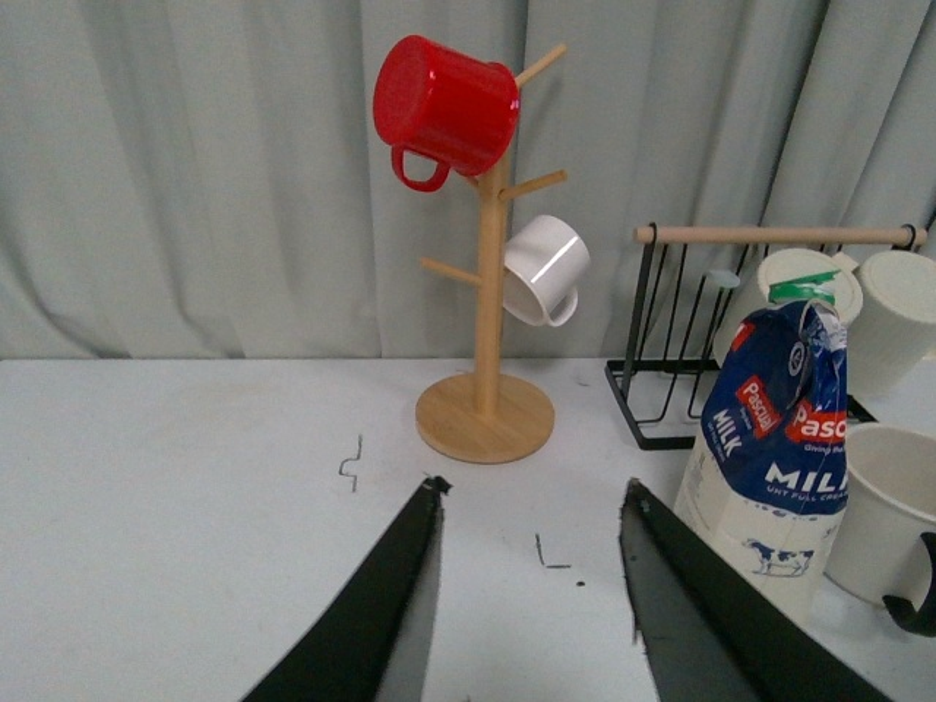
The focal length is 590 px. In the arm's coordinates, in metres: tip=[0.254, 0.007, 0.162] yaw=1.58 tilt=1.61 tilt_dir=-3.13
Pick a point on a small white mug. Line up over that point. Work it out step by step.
Small white mug: pixel (879, 559)
Going straight down, the gripper lands: below the image
Gap right in the image ≈ 0.253 m
Gap up in the image ≈ 0.181 m
Image right, in the arm's axes = (cos(yaw), sin(yaw)) = (cos(1.58), sin(1.58)) = (-0.009, 1.000)
Image up, in the arm's axes = (-sin(yaw), cos(yaw)) = (-1.000, -0.009)
Move = gap right × image right + gap up × image up = 0.253 × (-0.009, 1.000) + 0.181 × (-1.000, -0.009) = (-0.183, 0.251) m
New position = tip + move = (0.254, 0.007) + (-0.183, 0.251) = (0.071, 0.258) m
Length of the move = √((-0.183)² + 0.251²) = 0.311 m
Lined up before the move (within 0.02 m)? 0.311 ≥ 0.02, so no
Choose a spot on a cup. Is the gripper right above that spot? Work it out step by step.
Cup: pixel (446, 106)
Going straight down, the gripper lands: below the image
Gap right in the image ≈ -0.023 m
Gap up in the image ≈ 0.287 m
Image right, in the arm's axes = (cos(yaw), sin(yaw)) = (cos(1.58), sin(1.58)) = (-0.009, 1.000)
Image up, in the arm's axes = (-sin(yaw), cos(yaw)) = (-1.000, -0.009)
Move = gap right × image right + gap up × image up = -0.023 × (-0.009, 1.000) + 0.287 × (-1.000, -0.009) = (-0.287, -0.026) m
New position = tip + move = (0.254, 0.007) + (-0.287, -0.026) = (-0.033, -0.019) m
Length of the move = √((-0.287)² + (-0.026)²) = 0.288 m
Lined up (within 0.02 m)? 0.288 ≥ 0.02, so no
